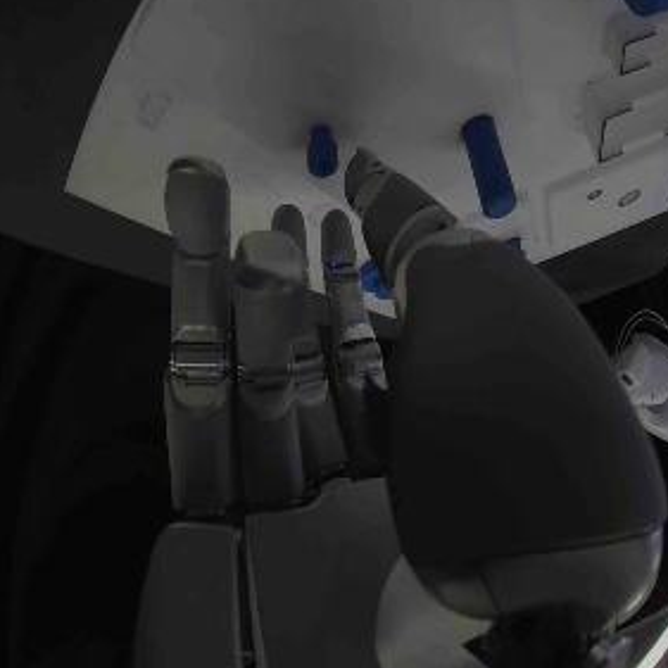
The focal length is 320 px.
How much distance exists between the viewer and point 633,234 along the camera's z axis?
0.28 m

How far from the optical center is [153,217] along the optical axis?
17.8 centimetres

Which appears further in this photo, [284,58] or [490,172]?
[490,172]

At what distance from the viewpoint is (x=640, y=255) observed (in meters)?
0.35

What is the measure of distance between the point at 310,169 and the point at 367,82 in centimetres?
3.5

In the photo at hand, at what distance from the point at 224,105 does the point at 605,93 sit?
0.568ft

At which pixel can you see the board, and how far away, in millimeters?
[322, 5], 75 millimeters

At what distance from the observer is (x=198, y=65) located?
8.7 cm

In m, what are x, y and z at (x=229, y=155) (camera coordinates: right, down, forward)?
(-0.053, -0.067, 0.143)

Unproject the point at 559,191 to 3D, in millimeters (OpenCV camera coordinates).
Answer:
(161, -82, 181)

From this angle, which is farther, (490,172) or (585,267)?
(585,267)

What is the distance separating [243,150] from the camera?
5.55 inches

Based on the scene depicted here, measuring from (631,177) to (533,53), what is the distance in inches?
6.13

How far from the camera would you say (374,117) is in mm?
116

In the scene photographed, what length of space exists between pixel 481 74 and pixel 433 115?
0.03 meters

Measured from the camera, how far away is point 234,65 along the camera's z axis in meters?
0.09

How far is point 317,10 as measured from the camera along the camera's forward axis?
0.08 meters
